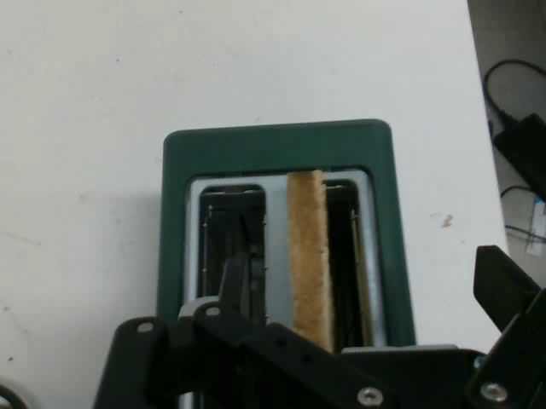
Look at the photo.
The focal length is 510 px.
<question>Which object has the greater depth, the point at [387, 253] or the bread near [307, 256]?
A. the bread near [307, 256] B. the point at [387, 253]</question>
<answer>B.</answer>
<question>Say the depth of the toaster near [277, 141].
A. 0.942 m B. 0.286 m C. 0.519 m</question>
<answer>B.</answer>
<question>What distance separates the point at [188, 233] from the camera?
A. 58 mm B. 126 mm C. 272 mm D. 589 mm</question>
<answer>C.</answer>
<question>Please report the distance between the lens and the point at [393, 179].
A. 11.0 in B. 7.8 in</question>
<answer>A.</answer>
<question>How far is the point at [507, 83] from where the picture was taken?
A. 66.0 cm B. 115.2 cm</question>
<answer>B.</answer>
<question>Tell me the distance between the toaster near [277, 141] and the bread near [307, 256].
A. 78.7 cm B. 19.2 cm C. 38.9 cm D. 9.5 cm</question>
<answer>D.</answer>
